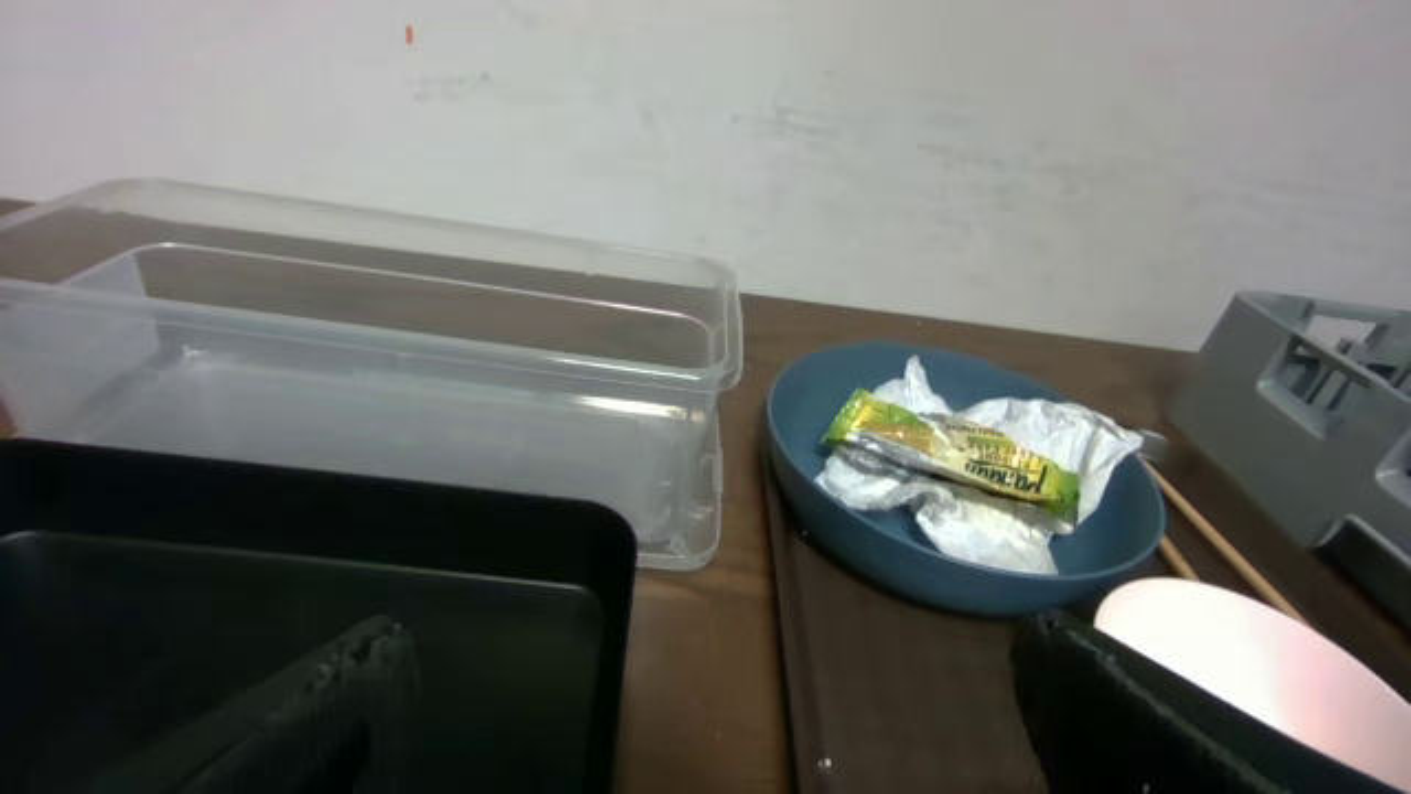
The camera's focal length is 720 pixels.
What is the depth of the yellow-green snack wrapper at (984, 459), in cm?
37.6
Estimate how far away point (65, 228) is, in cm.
33.6
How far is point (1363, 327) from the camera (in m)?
0.523
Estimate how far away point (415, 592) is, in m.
0.296
